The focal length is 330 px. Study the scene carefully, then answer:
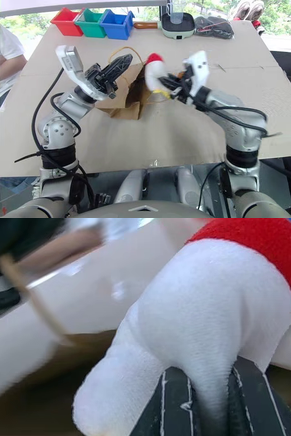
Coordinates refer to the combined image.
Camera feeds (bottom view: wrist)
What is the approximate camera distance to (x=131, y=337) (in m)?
0.11

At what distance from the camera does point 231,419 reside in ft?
0.23

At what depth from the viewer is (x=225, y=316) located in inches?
3.37

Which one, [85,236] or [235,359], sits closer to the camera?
[235,359]

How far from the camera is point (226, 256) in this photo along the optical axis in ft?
0.31

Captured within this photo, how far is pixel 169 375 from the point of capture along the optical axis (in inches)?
3.24

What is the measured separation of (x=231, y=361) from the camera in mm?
82

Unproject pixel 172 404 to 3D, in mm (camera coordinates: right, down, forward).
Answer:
(6, 17, 70)

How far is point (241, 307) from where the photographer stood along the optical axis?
0.297 feet

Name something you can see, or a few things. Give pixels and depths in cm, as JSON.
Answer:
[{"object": "toy", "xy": [214, 311], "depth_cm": 8.5}]

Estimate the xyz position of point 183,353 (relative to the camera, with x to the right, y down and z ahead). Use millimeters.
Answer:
(10, 7, 86)

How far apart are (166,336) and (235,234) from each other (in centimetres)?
4.1

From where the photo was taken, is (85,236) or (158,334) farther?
(85,236)

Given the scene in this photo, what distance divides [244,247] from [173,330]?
0.116ft

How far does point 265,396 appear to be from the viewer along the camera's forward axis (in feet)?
0.22

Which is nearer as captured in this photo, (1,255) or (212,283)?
(212,283)

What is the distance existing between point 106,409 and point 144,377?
0.057ft
